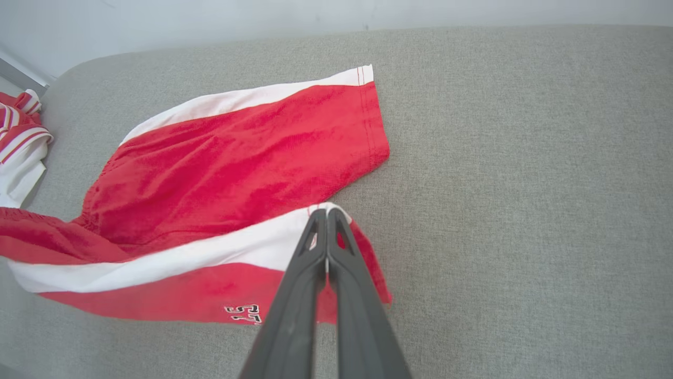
Where along the depth axis is point (391, 169), counting from the camera in centimeters? Answer: ~23.7 centimetres.
Where along the depth axis is point (587, 139), counting from the camera in centimeters? Answer: ~21.9 centimetres.
Where along the depth axis is point (373, 13), counting from the camera in centimeters? Answer: ~44.5 centimetres.
Where along the depth axis is point (394, 33), counting from the camera in centimeters? Answer: ~32.6 centimetres.
Where along the depth axis is point (432, 125), counting from the camera in centimeters? Answer: ~24.8 centimetres.
Where along the depth axis is point (51, 336), counting from the camera in centimeters? Answer: ~26.0 centimetres.
